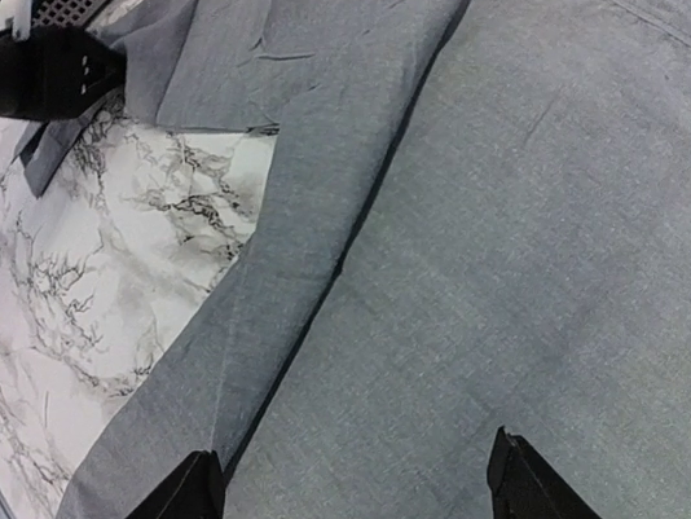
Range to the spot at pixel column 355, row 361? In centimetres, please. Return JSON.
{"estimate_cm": 19.7}

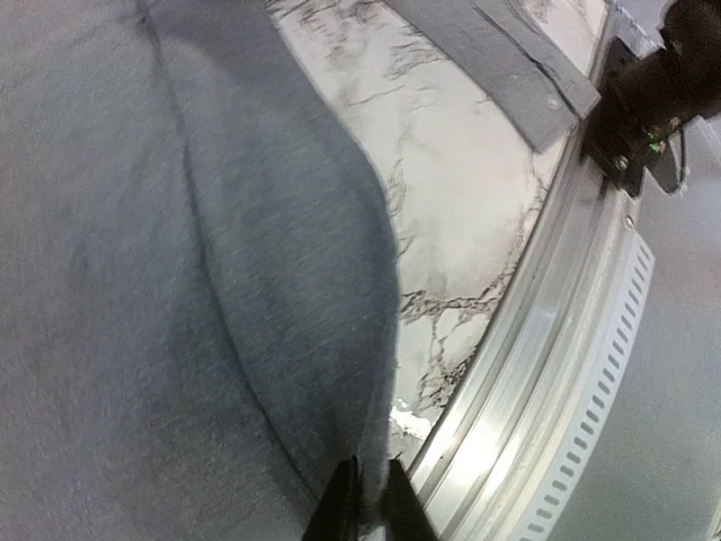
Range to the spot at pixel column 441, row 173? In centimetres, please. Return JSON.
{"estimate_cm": 19.5}

